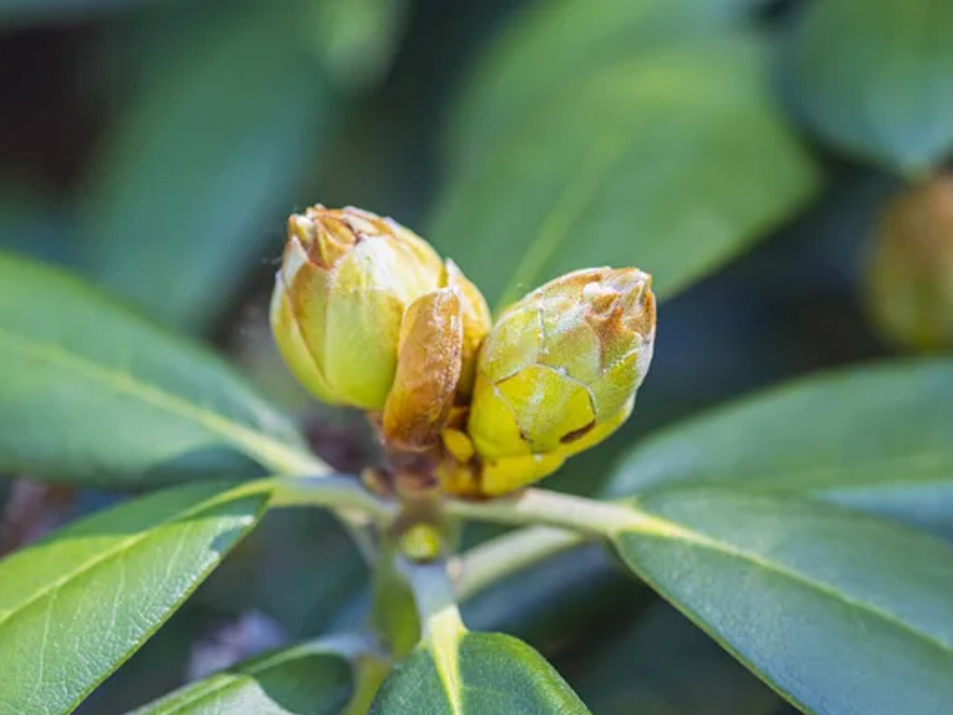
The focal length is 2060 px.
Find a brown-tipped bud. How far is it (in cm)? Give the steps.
Position in the image: (553, 379)
Opposite edges: (461, 491), (642, 272)
Span in the image = √((642 − 461)² + (491 − 272)²) = 284 px
Real span ≈ 2.9 cm
Depth = focal length × real span ÷ span in the image = 2060 × 2.9 ÷ 284 = 21.0 cm
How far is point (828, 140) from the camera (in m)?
0.304
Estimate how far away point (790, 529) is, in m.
0.225
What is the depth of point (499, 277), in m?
0.277
